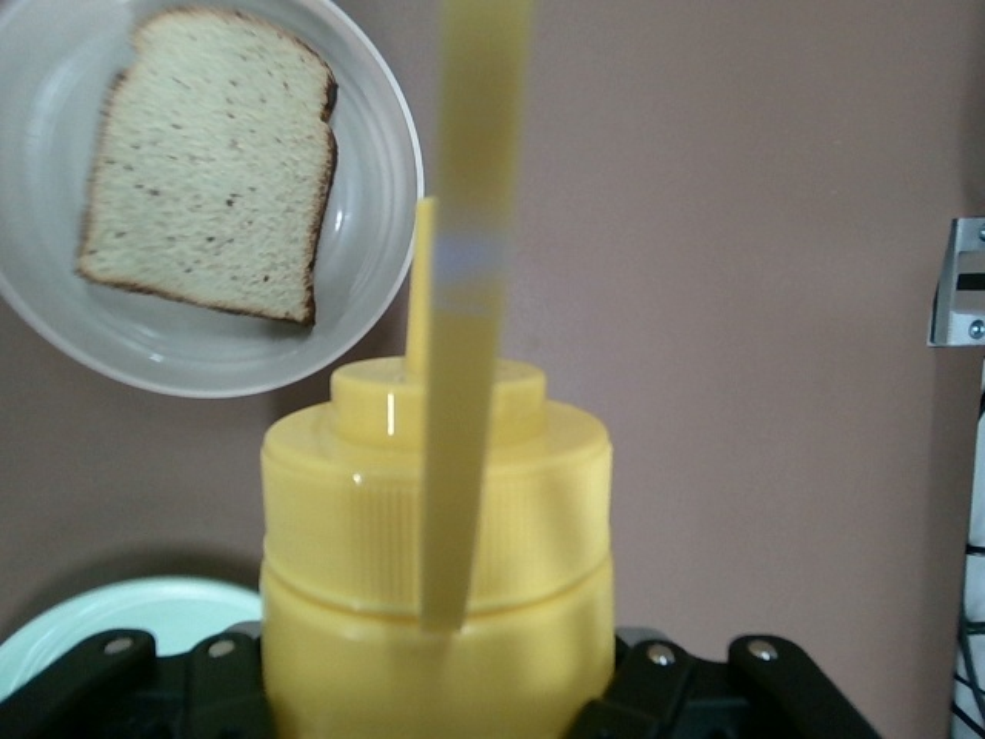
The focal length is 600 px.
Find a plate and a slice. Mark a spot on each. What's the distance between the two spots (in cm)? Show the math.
Plate: at (63, 50), depth ≈ 26.2 cm
Slice: at (213, 168), depth ≈ 27.8 cm
Offset in the image plane ≈ 7.5 cm
Depth offset = 27.8 - 26.2 = 1.6 cm
Total distance = √(offset in the image plane² + depth offset²) = √(7.5² + 1.6²) = 7.7 cm
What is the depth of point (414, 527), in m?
0.090
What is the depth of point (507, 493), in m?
0.094
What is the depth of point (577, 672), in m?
0.096
